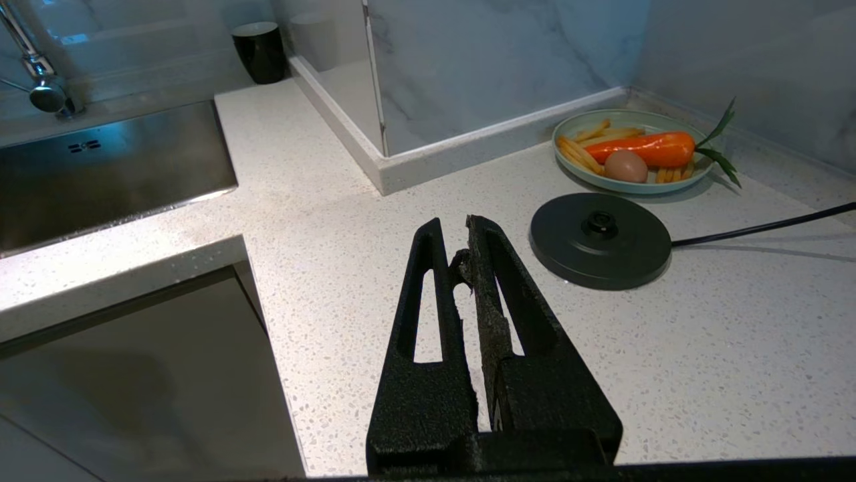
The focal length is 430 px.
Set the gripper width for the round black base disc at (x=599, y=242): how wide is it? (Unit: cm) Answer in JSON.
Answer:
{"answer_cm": 13.4}
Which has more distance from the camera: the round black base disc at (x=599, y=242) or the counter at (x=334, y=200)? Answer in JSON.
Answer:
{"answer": "counter"}
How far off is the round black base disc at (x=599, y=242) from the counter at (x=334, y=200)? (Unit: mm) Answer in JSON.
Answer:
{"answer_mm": 313}
